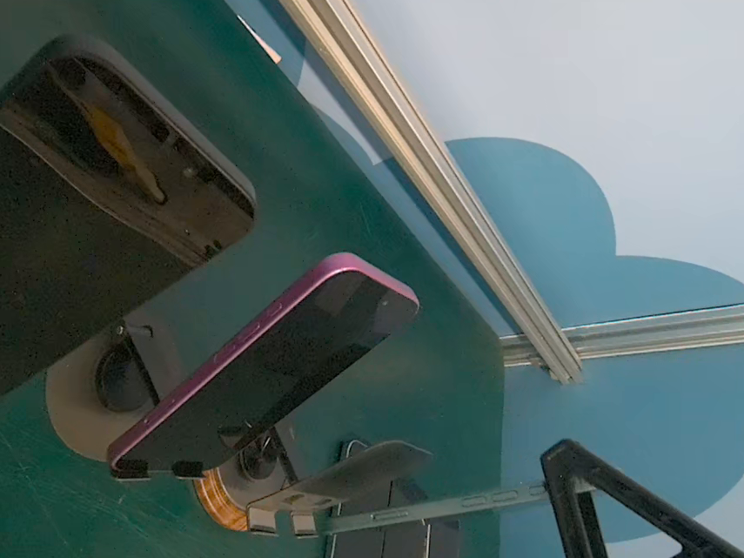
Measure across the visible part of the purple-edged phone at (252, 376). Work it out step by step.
Real size ≈ 15.2 cm
Endpoints: (119, 477), (388, 275)
Size in pixels = √((388 − 119)² + (477 − 275)²) = 336 px
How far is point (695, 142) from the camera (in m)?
0.500
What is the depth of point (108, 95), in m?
0.141
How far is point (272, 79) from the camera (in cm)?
46.9
